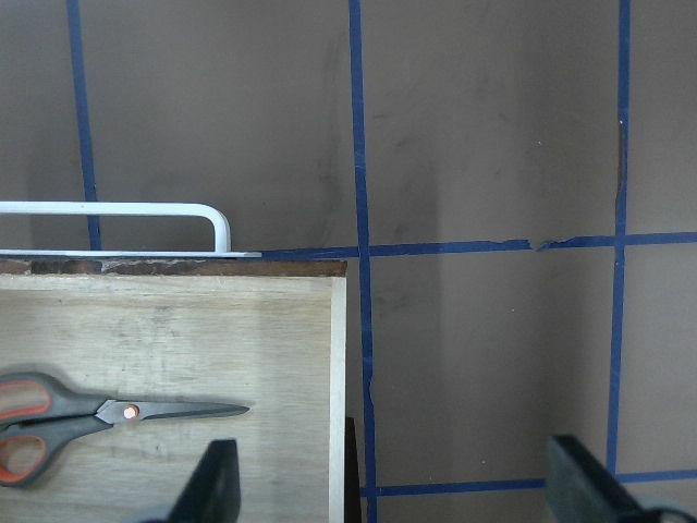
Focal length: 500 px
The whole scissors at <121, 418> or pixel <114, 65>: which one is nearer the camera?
The whole scissors at <121, 418>
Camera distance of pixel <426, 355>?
482 millimetres
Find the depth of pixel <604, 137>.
458 millimetres
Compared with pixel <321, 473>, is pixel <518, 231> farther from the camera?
Yes
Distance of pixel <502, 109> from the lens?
453 millimetres
